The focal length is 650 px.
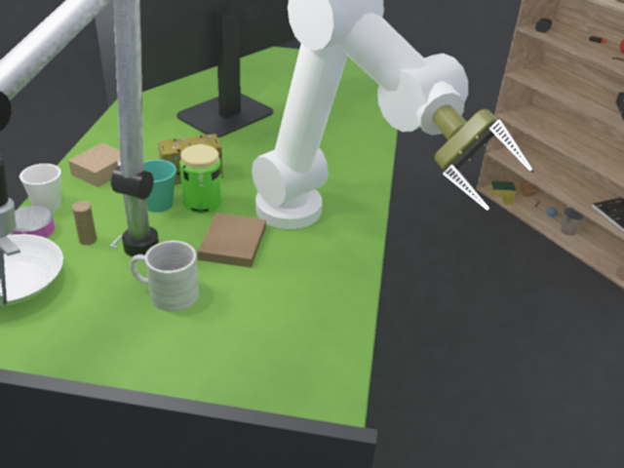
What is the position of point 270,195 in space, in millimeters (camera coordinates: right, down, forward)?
(-85, -79, 1333)

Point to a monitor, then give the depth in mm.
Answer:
(206,45), 1585 mm

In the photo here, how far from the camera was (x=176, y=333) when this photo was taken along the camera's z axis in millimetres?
1110

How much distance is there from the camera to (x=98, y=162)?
4.773 feet

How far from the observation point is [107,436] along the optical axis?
843 mm

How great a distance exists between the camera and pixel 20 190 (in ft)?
8.432

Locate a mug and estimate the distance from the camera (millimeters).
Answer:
(170, 284), 1112 millimeters

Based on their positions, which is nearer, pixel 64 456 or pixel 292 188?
pixel 64 456

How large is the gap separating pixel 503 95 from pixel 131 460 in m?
2.063

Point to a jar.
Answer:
[201, 178]

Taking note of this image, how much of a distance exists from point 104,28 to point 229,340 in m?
2.039

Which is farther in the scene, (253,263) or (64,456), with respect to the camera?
(253,263)

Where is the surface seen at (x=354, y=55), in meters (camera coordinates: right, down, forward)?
(0.070, -0.296, 1.083)

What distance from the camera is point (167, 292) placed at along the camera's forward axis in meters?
1.124

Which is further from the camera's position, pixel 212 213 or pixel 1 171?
pixel 212 213

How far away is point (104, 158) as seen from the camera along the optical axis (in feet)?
4.820

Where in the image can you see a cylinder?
(84, 222)

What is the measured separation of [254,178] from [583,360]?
4.124 feet

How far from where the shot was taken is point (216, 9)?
1.560 m

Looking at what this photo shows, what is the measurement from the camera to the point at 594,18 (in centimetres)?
228.9

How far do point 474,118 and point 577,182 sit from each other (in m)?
1.653
